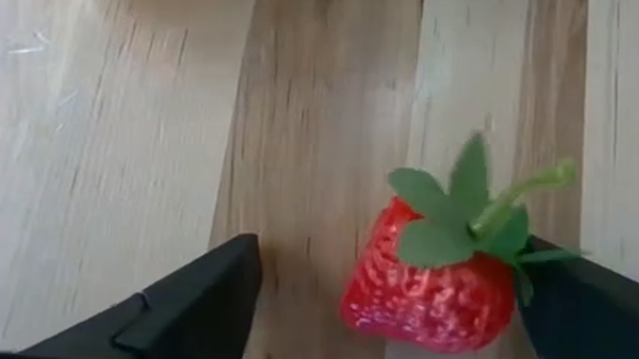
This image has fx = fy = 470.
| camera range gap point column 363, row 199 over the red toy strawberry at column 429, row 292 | 2.6 cm |
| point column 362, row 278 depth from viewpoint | 9.1 cm |
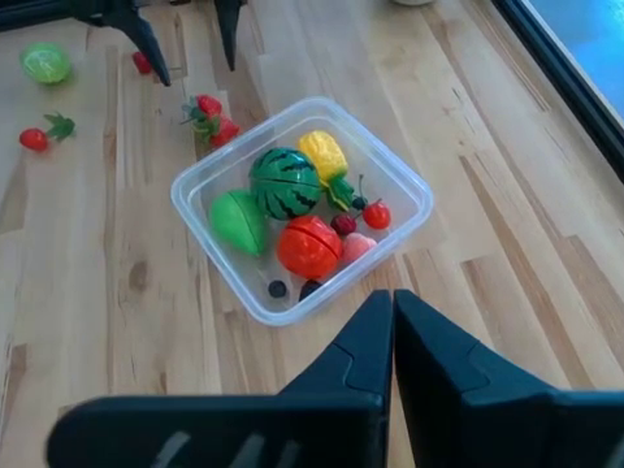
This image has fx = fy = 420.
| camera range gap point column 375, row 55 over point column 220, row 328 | 13.4 cm |
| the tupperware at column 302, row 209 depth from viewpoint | 37.1 cm |
